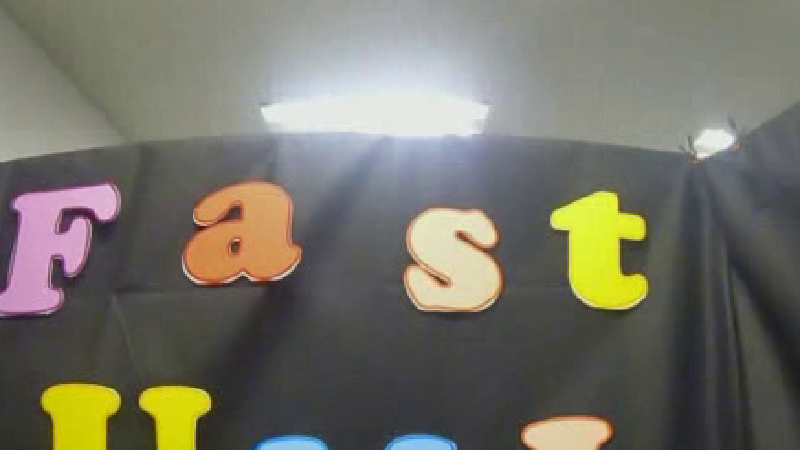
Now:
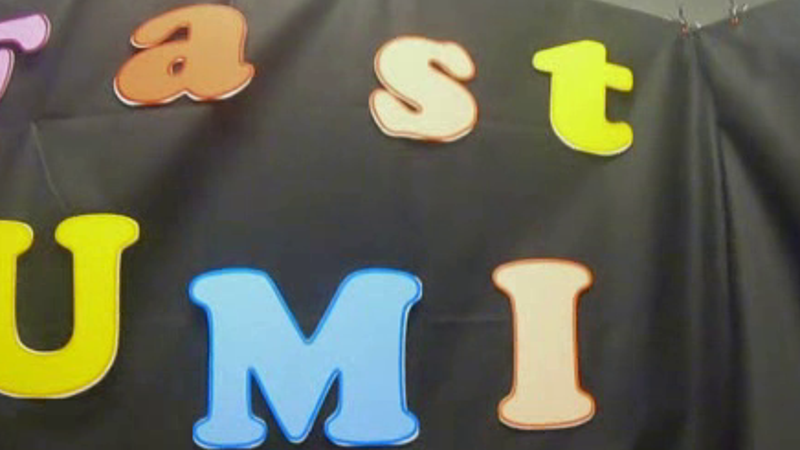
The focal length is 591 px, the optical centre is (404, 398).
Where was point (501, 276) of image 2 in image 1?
[529, 435]
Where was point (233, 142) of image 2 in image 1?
[288, 319]
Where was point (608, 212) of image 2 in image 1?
[625, 364]
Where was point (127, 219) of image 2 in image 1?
[201, 391]
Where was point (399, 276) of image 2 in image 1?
[436, 441]
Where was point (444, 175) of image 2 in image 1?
[474, 343]
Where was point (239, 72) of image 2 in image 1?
[288, 254]
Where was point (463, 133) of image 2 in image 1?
[489, 302]
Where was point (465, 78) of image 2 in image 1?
[489, 245]
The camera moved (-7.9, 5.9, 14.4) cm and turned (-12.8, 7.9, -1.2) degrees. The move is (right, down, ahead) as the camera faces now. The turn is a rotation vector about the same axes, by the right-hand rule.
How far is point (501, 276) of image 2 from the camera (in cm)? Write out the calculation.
Same point in image 1: (529, 435)
Lens distortion: too large to triangulate
Estimated depth ≈ 93.1 cm
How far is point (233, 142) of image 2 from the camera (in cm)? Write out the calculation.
Same point in image 1: (288, 319)
Lens distortion: too large to triangulate
Estimated depth ≈ 81.7 cm
